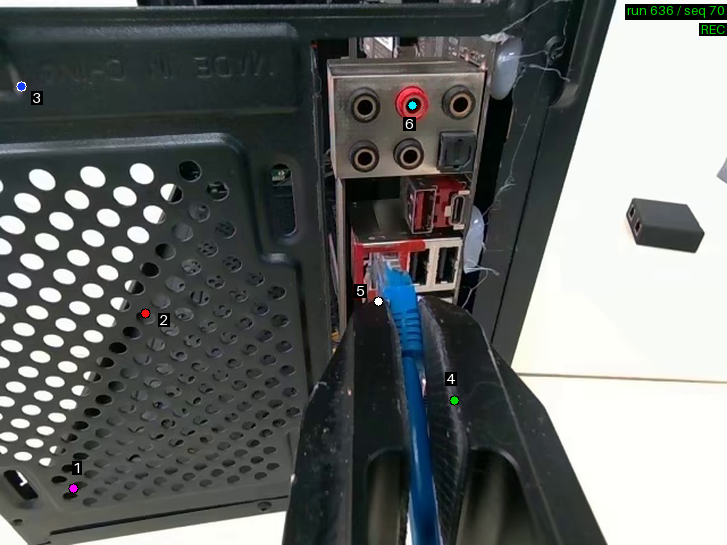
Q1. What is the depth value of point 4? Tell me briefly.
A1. About 6.2 cm from the camera.

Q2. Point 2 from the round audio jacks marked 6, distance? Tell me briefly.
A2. Looks like 9.1 cm.

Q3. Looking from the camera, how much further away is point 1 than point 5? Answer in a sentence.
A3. Point 1 is 7.0 cm farther back.

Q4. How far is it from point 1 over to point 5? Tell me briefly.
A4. Straight line: 14.7 cm.

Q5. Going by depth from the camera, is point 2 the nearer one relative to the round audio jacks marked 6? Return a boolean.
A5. false

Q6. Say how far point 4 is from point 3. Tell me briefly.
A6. Looks like 9.9 cm.

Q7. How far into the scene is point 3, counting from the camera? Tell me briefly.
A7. 8.7 cm, roughly.

